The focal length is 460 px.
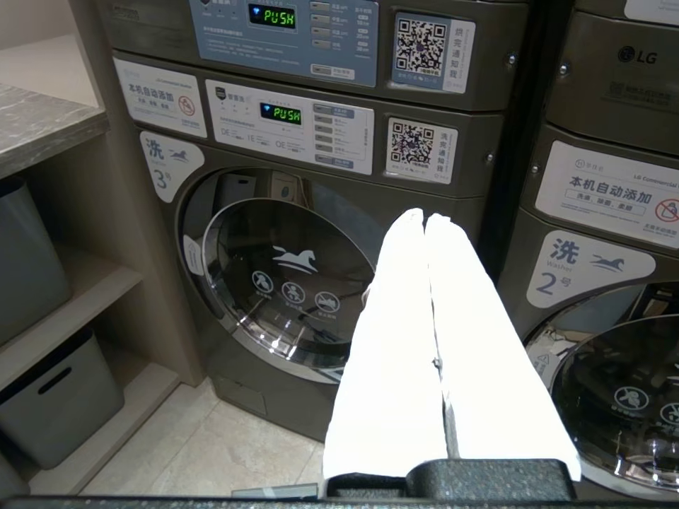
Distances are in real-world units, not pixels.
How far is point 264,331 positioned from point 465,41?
2.574 feet

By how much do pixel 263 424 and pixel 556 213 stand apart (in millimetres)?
1044

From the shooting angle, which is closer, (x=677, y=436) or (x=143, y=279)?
(x=677, y=436)

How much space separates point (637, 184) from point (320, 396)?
2.824ft

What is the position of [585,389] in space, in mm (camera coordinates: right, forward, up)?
(438, 783, -241)

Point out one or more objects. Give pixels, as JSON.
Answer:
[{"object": "closed round glass washer doors", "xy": [289, 283]}]

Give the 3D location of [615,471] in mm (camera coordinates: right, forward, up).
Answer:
(532, 839, -421)

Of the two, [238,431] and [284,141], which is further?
[238,431]

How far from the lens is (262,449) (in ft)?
4.205

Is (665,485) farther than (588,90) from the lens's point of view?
Yes

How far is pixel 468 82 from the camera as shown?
0.581 m

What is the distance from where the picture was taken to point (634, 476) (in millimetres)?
827

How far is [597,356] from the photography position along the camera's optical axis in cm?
73.1

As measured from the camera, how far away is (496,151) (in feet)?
2.121

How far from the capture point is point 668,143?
0.502 meters

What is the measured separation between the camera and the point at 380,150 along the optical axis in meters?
0.688

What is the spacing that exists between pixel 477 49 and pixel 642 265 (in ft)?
1.199

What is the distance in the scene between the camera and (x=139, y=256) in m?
1.155
